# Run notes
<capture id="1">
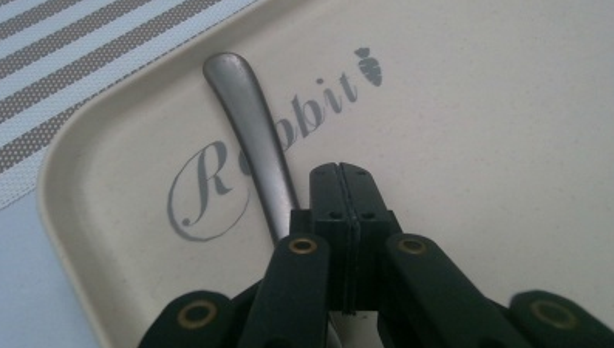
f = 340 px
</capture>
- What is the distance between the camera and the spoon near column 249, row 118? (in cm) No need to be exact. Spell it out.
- Twelve centimetres
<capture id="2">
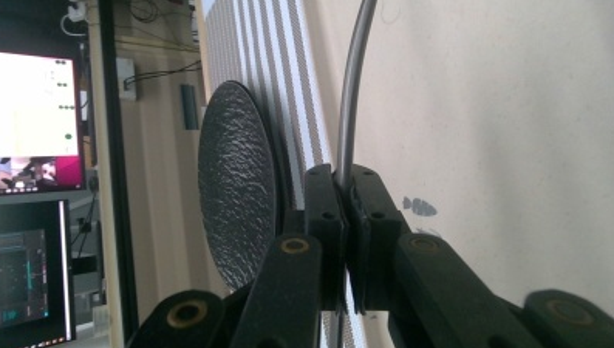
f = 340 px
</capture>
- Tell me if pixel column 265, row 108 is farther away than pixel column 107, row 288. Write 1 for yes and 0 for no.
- 0
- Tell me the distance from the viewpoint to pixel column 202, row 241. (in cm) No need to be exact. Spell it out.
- One hundred thirty-nine centimetres
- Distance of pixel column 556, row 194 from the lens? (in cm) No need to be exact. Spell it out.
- Twelve centimetres
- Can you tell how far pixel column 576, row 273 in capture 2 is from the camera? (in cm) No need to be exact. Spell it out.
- Eleven centimetres
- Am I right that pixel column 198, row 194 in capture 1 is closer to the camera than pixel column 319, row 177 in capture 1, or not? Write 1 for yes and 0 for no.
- 0
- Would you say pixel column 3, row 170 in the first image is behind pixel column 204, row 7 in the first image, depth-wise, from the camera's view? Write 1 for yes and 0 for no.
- 0
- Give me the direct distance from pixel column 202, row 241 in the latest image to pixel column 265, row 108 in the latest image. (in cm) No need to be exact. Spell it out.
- One hundred twenty centimetres
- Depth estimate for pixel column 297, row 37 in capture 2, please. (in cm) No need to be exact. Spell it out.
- Twenty-five centimetres
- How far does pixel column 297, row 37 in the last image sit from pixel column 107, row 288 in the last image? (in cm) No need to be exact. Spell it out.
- One hundred twenty-five centimetres
